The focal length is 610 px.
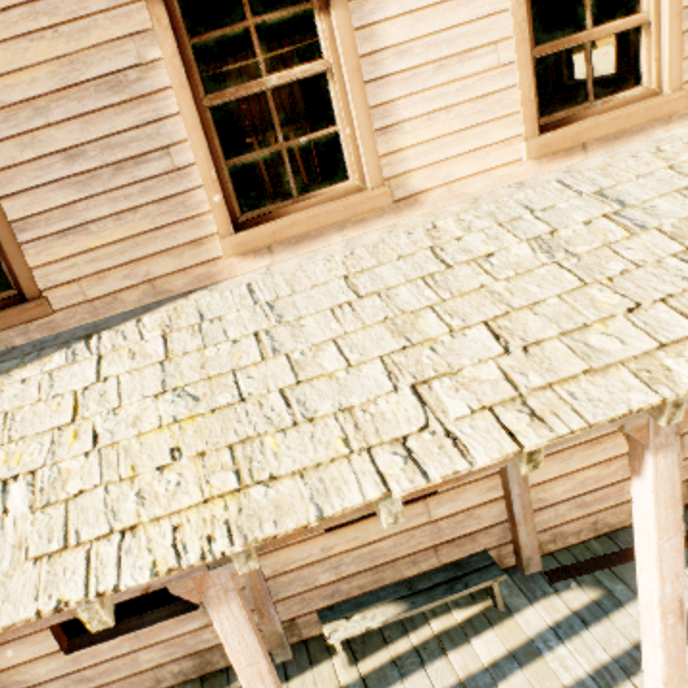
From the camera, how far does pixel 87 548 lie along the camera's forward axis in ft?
8.59

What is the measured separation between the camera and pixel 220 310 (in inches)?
163

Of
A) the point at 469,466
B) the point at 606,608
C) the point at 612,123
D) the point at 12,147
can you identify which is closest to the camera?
the point at 469,466

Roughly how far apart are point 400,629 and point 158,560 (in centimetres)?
373

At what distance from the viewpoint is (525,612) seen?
5.49 meters

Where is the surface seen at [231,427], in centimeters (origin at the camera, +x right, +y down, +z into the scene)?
(-60, 45, 315)

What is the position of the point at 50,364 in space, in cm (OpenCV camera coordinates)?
(-197, 14, 391)

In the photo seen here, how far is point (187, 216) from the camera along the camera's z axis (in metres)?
4.27

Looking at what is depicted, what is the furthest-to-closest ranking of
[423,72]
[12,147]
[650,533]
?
1. [423,72]
2. [12,147]
3. [650,533]

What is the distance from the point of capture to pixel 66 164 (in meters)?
3.97

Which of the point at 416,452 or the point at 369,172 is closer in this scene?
the point at 416,452

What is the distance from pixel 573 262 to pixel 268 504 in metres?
2.37

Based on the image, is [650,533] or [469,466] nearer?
[469,466]

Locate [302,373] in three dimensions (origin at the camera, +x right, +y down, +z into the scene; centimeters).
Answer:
(-25, 18, 343)

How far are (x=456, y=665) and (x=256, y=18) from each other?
5.13 meters

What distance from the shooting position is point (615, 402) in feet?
9.52

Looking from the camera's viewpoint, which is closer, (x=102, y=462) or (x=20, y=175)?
(x=102, y=462)

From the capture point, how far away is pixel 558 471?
19.1ft

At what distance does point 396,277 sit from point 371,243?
546mm

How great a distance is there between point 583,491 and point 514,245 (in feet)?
9.66

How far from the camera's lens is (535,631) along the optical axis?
17.3 ft

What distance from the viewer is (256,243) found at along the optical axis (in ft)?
14.4

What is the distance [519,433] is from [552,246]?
165 centimetres
